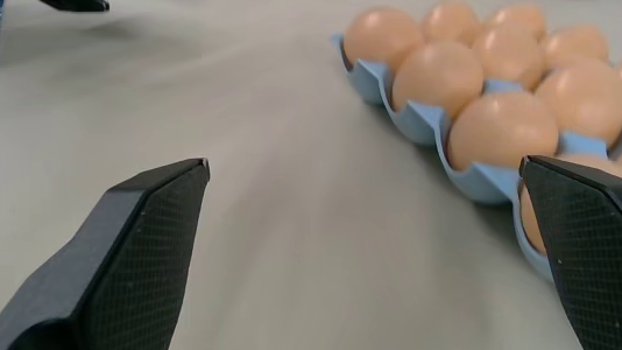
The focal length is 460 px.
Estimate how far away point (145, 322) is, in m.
0.069
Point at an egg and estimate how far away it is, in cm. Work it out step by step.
Position in the image: (502, 127)
Edges: (450, 132), (557, 127)
Apparent size = √((557 − 450)² + (132 − 127)²) = 107 px
Real size ≈ 4.4 cm
Distance = focal length × real size ÷ apparent size = 460 × 4.4 ÷ 107 = 18.9 cm
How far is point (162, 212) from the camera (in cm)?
7.7
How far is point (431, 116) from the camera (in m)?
0.208
